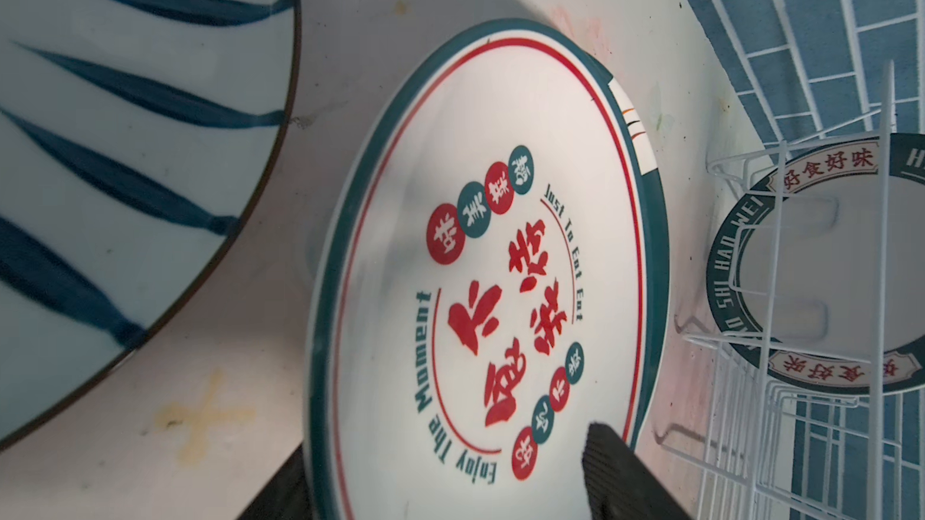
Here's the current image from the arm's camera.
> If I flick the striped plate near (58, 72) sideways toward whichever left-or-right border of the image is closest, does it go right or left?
Left
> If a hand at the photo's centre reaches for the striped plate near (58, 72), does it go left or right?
Left
